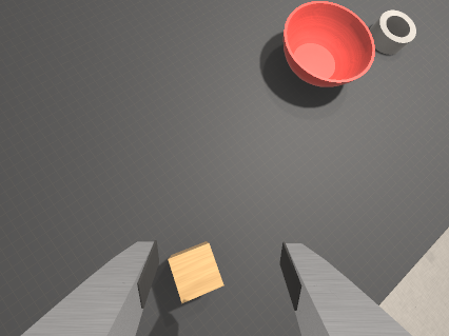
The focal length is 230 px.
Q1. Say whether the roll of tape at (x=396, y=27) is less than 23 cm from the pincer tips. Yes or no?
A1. No.

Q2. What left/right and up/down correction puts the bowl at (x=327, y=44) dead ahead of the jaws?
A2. Right 13.0 cm, up 11.7 cm.

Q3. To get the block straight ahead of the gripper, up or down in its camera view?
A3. Down.

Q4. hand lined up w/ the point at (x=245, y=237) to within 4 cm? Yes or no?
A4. No.

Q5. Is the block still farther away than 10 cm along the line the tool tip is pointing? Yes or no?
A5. No.

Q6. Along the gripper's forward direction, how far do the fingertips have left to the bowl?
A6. 23.6 cm.

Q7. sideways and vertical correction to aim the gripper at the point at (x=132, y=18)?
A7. Left 10.3 cm, up 14.3 cm.

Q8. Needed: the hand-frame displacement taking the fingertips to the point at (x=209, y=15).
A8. Left 1.5 cm, up 15.0 cm, forward 24.6 cm.

